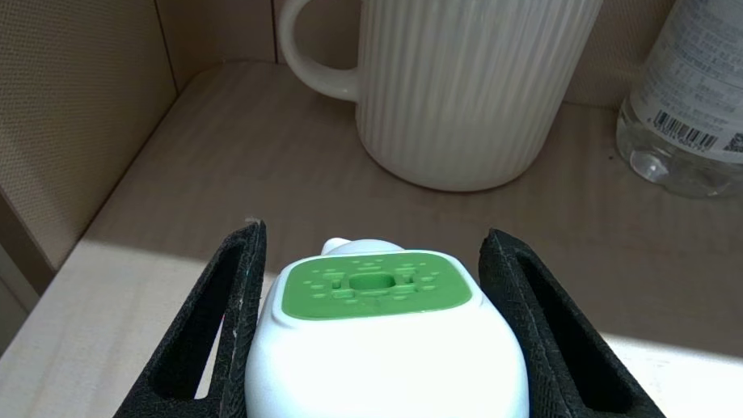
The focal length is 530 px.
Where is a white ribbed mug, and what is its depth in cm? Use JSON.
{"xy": [474, 37], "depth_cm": 18.4}
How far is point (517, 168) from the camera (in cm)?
23.5
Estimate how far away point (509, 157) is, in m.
0.23
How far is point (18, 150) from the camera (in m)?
0.18
